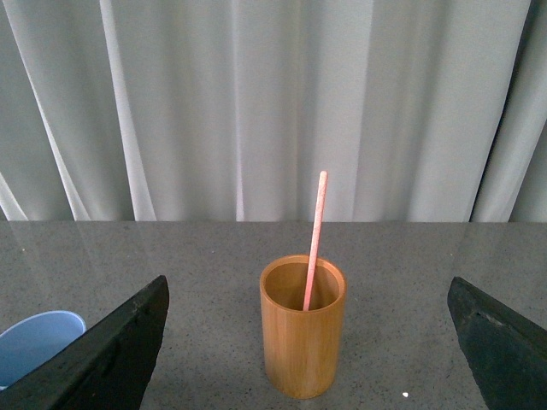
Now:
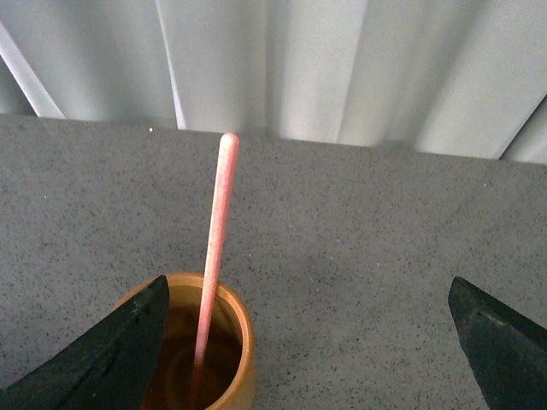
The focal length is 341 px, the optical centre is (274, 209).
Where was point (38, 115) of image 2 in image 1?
[137, 220]
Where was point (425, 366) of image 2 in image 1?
[451, 343]
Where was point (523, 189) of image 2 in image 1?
[490, 237]
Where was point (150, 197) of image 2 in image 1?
[229, 261]
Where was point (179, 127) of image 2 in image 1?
[238, 220]
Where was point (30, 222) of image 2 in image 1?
[147, 281]
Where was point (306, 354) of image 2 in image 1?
[365, 342]
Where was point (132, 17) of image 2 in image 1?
[214, 151]
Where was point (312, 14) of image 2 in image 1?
[329, 138]
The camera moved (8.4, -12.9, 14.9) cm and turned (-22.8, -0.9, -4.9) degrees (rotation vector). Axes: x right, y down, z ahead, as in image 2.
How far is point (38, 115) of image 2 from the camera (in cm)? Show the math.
Same point in image 1: (137, 220)
Lens distortion: small
Without the rotation = (137, 220) rotated by (22.8, 0.9, 4.9) degrees = (139, 66)
Disparity in x = 139 - 38 = 101 px
Pixels from centre = 139 - 274 = -135 px
Depth = (focal length × move right - pixels from centre × move ahead) / disparity = (341 × 8.4 - (-135) × 14.9) / 101 = (2864.4 - (-2011.5)) / 101 = 4875.9 / 101 = 48.3 cm
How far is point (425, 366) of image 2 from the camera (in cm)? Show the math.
Same point in image 1: (451, 343)
Lens distortion: small
Without the rotation = (451, 343) rotated by (22.8, 0.9, 4.9) degrees = (438, 215)
Disparity in y = 215 - 366 = -151 px
Pixels from centre = 215 - 209 = 6 px
Depth = (focal length × move down - pixels from centre × move ahead) / disparity = (341 × (-12.9) - 6 × 14.9) / (-151) = (-4398.9 - 89.4) / (-151) = -4488.3 / (-151) = 29.7 cm
